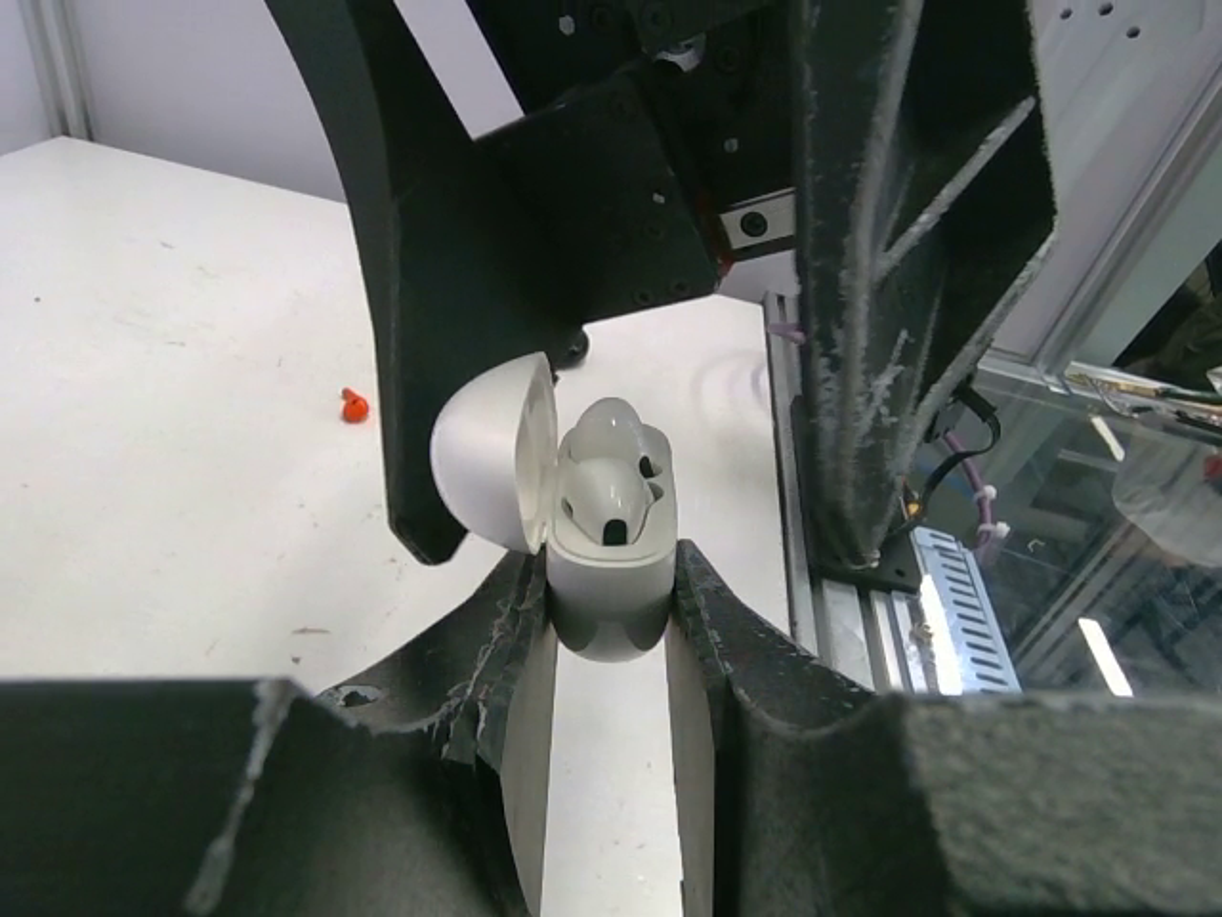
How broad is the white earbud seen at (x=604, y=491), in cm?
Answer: 1.5 cm
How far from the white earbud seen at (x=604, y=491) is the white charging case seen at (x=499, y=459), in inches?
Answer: 0.7 in
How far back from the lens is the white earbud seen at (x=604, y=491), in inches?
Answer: 4.5 in
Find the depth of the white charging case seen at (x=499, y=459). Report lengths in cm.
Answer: 11.1 cm
